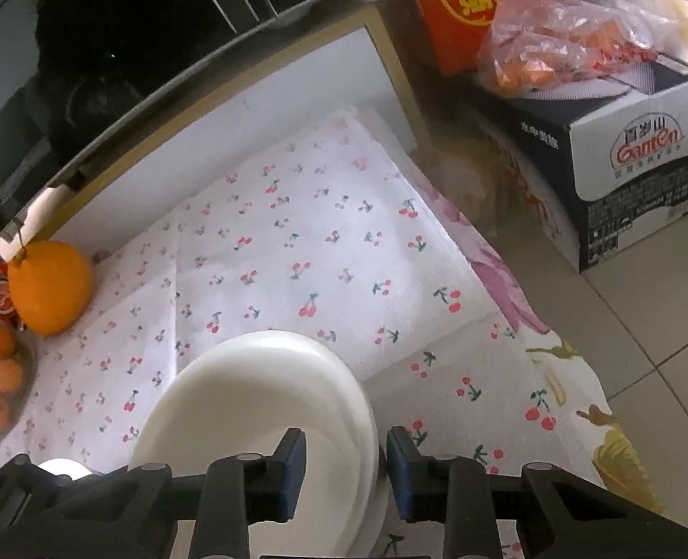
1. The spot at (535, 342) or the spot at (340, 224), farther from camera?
the spot at (340, 224)
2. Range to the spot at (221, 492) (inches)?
2.9 in or so.
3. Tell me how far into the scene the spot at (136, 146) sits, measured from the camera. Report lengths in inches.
Close to 16.6 in.
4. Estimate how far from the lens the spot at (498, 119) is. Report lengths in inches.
That's 21.1 in.
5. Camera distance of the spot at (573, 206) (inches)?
I'd estimate 18.9 in.
